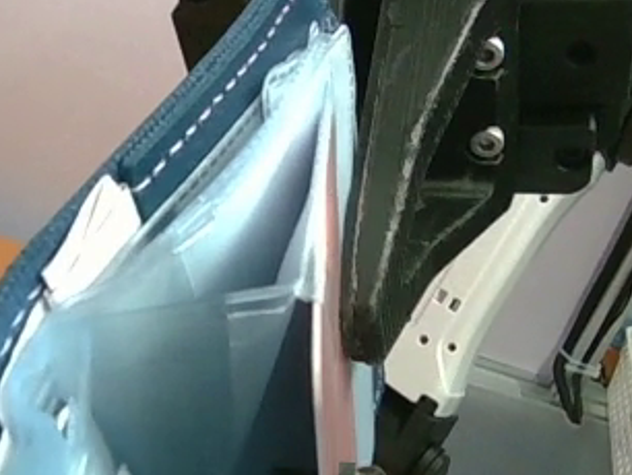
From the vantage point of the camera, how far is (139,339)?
7.5cm

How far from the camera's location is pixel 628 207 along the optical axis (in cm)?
80.0

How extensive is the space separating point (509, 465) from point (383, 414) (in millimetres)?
277

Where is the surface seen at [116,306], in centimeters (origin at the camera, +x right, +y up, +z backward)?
(-1.8, -0.6, -7.2)

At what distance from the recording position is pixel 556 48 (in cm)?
17.0

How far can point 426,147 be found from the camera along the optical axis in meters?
0.13

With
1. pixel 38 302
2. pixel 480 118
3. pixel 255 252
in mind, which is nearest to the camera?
pixel 38 302

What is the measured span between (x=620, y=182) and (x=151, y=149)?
2.561ft

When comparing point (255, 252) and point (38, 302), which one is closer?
point (38, 302)

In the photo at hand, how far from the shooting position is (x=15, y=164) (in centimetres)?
80.2

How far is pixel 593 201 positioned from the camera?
0.80 meters

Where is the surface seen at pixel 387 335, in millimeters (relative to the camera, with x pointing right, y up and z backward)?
(11, -15, -123)

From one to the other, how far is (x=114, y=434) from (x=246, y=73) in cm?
4.3

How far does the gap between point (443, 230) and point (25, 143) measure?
2.347ft

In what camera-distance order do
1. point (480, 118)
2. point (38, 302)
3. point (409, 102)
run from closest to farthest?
1. point (38, 302)
2. point (409, 102)
3. point (480, 118)

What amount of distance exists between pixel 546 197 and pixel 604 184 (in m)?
0.33

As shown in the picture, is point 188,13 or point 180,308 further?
point 188,13

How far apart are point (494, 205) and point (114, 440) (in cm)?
11.4

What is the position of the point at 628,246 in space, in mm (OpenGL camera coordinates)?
(312, -9, -801)

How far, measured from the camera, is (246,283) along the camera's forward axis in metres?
0.09

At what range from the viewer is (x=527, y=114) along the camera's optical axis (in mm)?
179

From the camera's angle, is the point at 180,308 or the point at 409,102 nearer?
the point at 180,308

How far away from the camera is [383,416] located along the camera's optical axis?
0.51 metres
